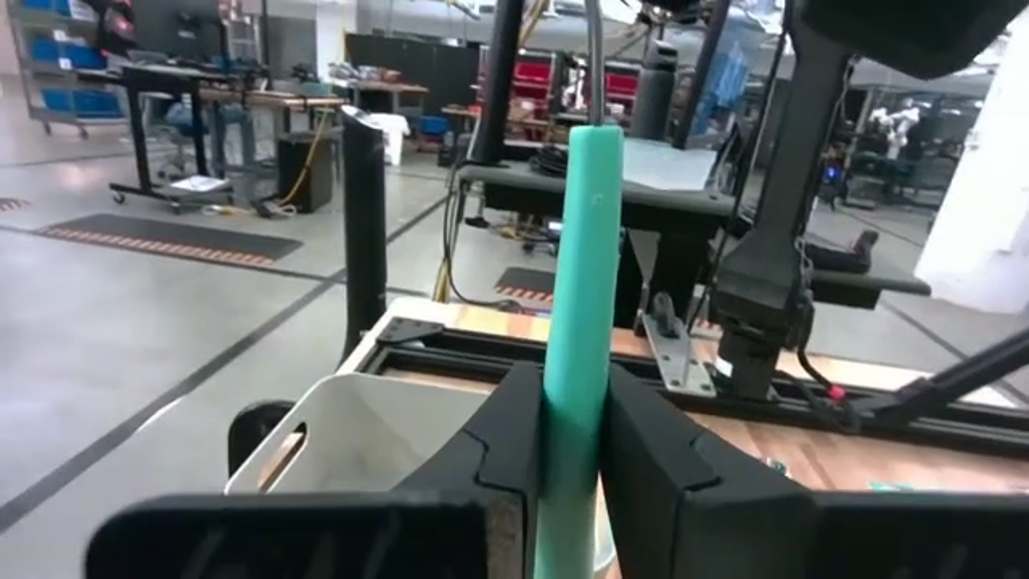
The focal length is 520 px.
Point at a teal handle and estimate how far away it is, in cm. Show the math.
Location: (587, 258)
Edges: (547, 349), (608, 354)
Apparent size = sqrt((608 - 547)**2 + (354 - 349)**2) = 61 px
Physical size ~ 1.0 cm
Depth = focal length * physical size / apparent size = 520 * 1.0 / 61 = 8.5 cm
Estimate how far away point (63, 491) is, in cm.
136.5
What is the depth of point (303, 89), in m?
4.555
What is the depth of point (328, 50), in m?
5.084
